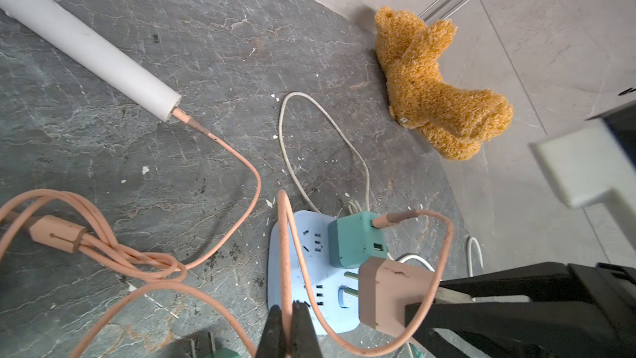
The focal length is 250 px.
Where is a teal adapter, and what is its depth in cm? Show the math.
Location: (353, 240)
Edges: (329, 249), (383, 232)
Apparent size = √((383 - 329)² + (249 - 232)²) = 57 px
Actual size ≈ 5.0 cm
Depth = focal length × actual size / apparent size = 250 × 5.0 / 57 = 21.9 cm
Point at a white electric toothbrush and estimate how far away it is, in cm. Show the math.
Location: (90, 50)
Edges: (63, 51), (83, 23)
Apparent size = √((83 - 63)² + (51 - 23)²) = 34 px
Actual size ≈ 2.4 cm
Depth = focal length × actual size / apparent size = 250 × 2.4 / 34 = 17.6 cm
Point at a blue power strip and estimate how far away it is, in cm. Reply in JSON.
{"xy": [318, 264], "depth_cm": 21.8}
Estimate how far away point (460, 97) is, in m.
0.376
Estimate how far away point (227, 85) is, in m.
0.261
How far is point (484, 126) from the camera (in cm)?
35.4
